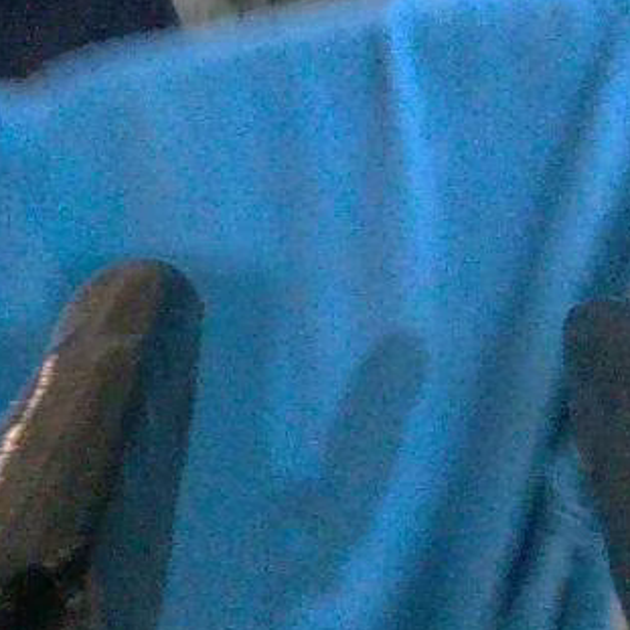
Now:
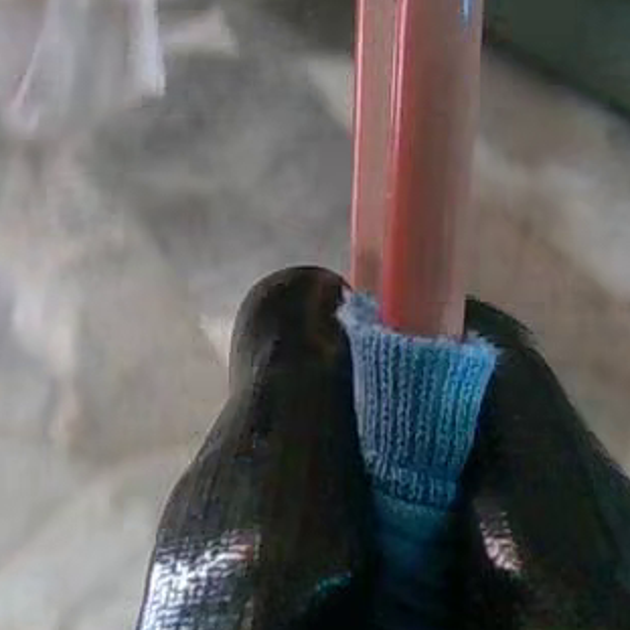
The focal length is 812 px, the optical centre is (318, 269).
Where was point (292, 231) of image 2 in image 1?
hidden
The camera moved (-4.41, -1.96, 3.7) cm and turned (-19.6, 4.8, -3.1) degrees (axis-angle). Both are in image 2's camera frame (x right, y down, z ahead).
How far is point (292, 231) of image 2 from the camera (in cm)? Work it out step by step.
In image 1: hidden, so can't triangulate
Depth: about 97.7 cm
